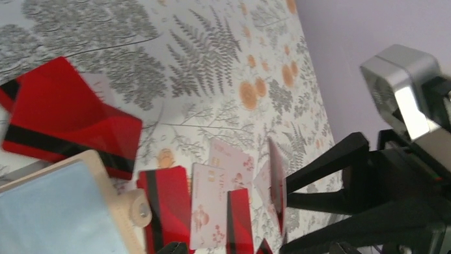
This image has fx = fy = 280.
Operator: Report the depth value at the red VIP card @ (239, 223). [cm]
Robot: 34.3 cm
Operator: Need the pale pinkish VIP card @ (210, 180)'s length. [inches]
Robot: 3.4 in
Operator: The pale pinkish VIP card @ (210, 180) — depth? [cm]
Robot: 30.8 cm
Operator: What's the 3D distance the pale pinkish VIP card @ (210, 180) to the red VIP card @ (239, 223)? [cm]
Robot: 7.1 cm
